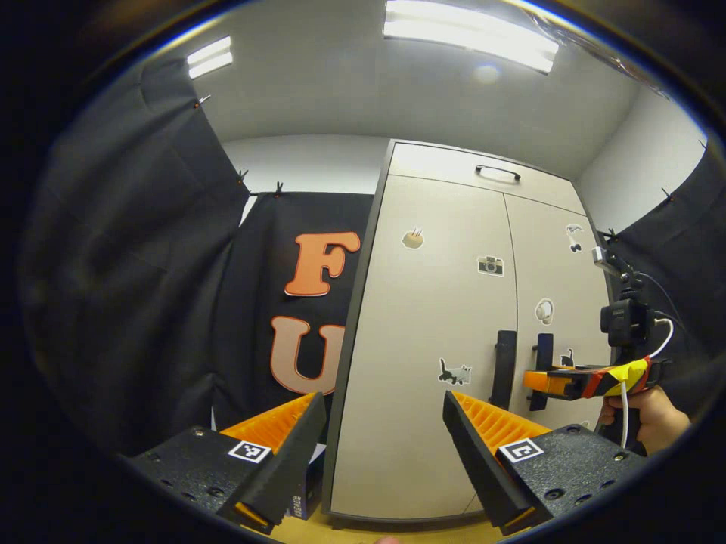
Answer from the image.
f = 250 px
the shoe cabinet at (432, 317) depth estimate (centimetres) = 33.8
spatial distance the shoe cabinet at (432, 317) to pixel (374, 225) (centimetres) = 20.1
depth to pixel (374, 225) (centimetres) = 41.2
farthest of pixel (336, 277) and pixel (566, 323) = pixel (336, 277)
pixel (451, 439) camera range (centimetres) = 25.7
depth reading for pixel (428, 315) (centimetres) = 33.9
